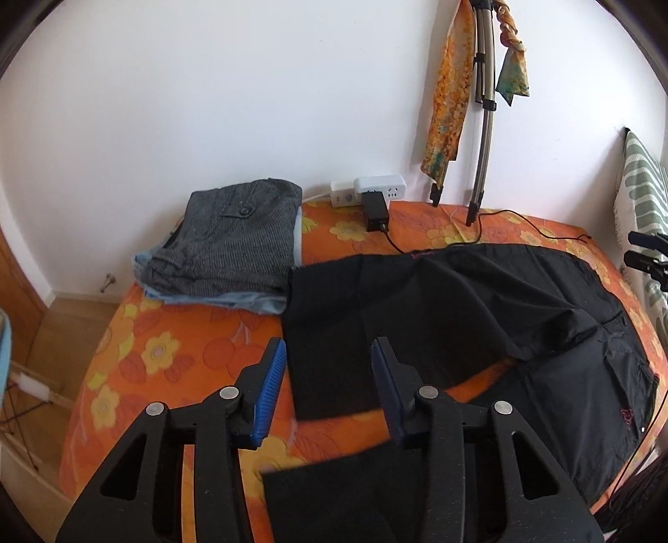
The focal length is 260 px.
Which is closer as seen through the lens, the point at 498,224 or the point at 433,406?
the point at 433,406

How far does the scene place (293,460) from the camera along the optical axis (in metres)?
0.182

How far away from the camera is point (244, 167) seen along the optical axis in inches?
18.09

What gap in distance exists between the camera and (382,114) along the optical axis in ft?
1.285

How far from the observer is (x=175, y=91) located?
1.084ft

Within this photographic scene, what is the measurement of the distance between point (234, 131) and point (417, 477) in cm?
56.7

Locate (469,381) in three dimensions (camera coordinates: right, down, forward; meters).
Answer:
(0.144, 0.108, 0.225)

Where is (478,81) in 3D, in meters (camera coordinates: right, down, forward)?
(0.246, -0.328, 0.284)

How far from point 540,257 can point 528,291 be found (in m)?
0.143

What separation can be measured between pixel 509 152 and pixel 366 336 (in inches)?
19.69

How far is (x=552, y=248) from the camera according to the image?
0.385m

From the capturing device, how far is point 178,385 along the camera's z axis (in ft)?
0.764

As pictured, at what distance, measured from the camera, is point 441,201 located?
509mm

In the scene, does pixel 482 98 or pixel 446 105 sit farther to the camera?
pixel 446 105

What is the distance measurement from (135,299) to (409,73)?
60.2cm

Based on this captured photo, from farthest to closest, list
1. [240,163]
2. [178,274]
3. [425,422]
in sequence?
[240,163] → [178,274] → [425,422]

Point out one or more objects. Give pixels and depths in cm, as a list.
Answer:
- tripod (484, 105): 29.9 cm
- black adapter (376, 209): 40.7 cm
- white power strip (376, 188): 42.5 cm
- orange flowered bed (142, 355): 26.0 cm

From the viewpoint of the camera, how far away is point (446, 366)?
0.790ft
